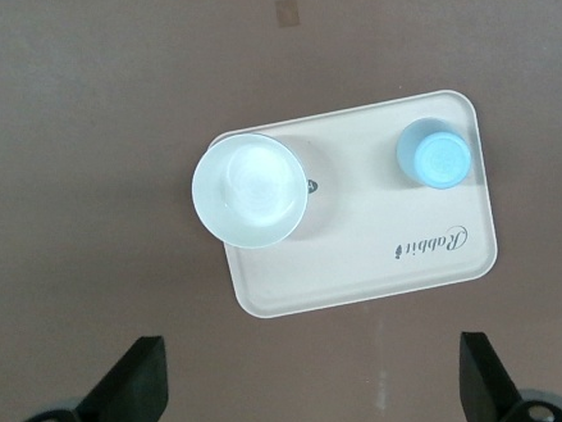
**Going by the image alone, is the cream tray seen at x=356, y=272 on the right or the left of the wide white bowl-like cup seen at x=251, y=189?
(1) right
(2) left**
(1) right

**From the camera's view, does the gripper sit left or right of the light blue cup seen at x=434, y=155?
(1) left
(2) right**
(1) left

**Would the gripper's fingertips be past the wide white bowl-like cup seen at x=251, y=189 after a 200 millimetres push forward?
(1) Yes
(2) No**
(2) No

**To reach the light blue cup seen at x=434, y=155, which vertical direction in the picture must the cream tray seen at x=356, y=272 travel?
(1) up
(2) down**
(1) up

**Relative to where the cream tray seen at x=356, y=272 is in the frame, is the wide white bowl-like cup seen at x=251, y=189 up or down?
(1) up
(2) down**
(1) up

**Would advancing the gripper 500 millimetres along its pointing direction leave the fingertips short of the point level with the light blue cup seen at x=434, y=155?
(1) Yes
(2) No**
(2) No

